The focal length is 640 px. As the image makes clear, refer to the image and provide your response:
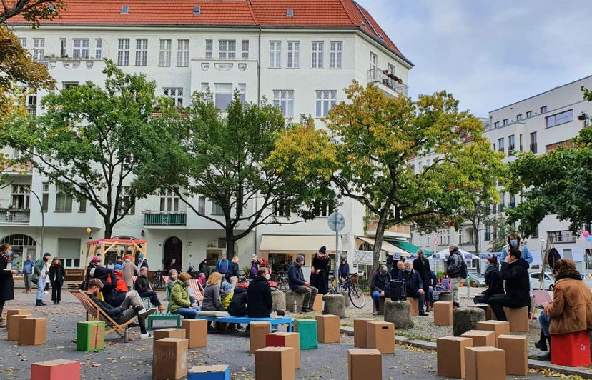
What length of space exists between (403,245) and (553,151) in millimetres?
31026

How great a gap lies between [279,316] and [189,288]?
578 centimetres

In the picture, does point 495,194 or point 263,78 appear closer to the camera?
point 495,194

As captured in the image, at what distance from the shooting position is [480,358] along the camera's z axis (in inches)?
304

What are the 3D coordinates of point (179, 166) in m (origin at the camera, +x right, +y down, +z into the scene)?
(-5.89, -1.21, 32.40)

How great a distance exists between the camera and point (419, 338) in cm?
1277

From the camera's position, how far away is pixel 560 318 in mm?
9169

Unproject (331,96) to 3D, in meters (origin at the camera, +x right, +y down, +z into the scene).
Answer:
(2.46, -6.53, 44.55)

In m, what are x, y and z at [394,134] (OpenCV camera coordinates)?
(4.19, -2.36, 27.26)

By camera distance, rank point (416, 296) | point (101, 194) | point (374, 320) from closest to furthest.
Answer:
point (374, 320)
point (416, 296)
point (101, 194)

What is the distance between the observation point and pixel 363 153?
2761cm

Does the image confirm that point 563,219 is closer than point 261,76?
Yes

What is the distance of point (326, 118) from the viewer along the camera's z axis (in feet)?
98.7

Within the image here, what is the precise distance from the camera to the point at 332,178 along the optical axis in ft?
94.2

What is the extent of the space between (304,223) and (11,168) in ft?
66.6

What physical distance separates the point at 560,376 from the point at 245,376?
4.37m

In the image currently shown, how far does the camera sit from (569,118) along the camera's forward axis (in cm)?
6172

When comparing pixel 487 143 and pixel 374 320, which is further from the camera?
pixel 487 143

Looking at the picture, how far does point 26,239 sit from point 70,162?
36.1 ft

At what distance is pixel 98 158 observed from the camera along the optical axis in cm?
3359

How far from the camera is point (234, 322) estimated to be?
1337cm

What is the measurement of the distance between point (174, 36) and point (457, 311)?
125 ft

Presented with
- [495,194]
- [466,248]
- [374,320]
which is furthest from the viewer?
[466,248]
